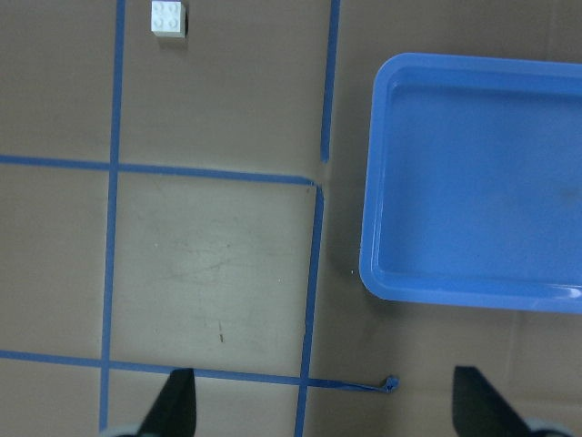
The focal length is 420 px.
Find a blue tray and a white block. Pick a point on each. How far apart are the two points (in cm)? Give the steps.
Blue tray: at (474, 207), depth ~ 48.1 cm
White block: at (168, 14), depth ~ 45.6 cm
Gap across the image ~ 40.0 cm
Depth gap = 48.1 - 45.6 = 2.5 cm
Total distance = sqrt(gap across the image**2 + depth gap**2) = sqrt(40.0**2 + 2.5**2) = 40.1 cm
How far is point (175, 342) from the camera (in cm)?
50.9
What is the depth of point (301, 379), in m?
0.509
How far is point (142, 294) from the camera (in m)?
0.504
